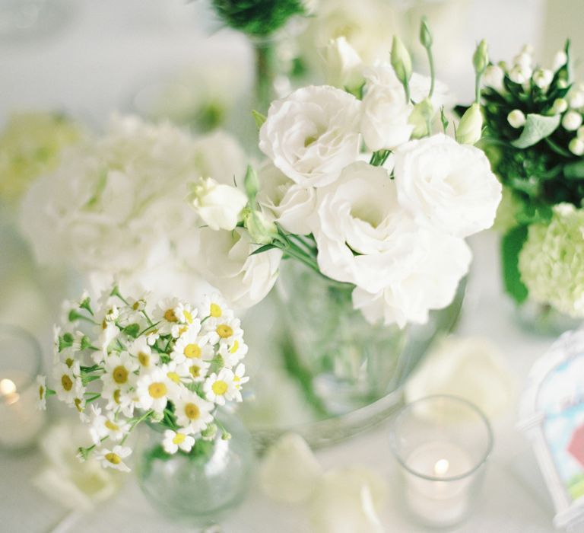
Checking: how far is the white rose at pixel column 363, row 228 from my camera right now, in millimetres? 522 millimetres
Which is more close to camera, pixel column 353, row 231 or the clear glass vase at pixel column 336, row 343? Pixel column 353, row 231
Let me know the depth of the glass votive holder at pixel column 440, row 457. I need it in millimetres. 667 millimetres
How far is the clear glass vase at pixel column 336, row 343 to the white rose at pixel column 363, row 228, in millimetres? 181 millimetres
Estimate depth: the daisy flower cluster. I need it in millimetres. 525 millimetres
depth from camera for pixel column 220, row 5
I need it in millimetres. 760 millimetres
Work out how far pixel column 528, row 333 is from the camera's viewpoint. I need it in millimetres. 743 millimetres
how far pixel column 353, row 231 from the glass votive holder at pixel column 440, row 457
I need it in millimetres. 214 millimetres
